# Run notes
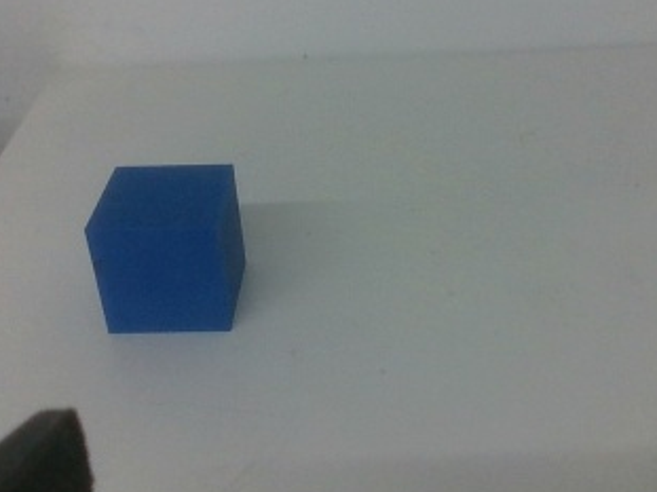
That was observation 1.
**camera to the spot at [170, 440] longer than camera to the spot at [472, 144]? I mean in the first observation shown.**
No

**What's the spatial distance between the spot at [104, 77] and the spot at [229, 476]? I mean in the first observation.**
38.1 cm

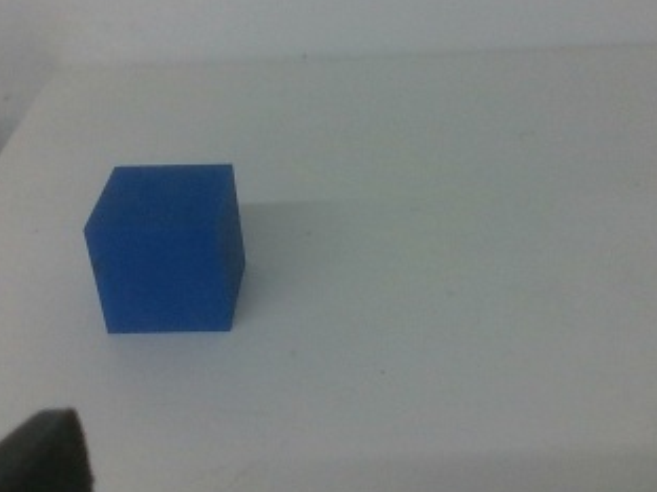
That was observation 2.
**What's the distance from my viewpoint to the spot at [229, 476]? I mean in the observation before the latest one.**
32.9 cm

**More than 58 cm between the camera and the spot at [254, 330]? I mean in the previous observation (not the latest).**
No

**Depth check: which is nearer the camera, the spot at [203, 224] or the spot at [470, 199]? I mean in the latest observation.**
The spot at [203, 224]

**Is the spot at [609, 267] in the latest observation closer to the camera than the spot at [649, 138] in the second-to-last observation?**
Yes

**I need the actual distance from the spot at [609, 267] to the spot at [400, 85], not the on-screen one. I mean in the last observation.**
22.4 cm

